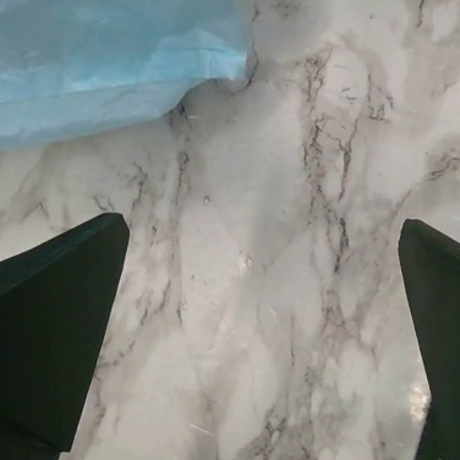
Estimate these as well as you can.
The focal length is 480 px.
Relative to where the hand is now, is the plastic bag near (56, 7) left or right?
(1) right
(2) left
2

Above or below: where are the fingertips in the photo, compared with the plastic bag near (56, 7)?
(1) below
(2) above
1

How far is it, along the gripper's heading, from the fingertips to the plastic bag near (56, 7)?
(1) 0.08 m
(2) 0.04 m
1

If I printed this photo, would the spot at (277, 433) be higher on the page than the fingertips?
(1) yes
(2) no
2

